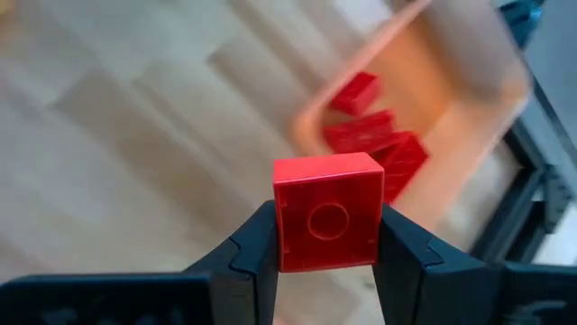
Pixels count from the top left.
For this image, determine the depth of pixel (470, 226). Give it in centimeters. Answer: 33 cm.
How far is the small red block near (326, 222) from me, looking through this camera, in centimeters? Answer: 9 cm.
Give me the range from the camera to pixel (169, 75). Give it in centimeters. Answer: 21 cm.
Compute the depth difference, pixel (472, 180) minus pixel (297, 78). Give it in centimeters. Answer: 8 cm.
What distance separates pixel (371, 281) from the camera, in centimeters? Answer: 28 cm.
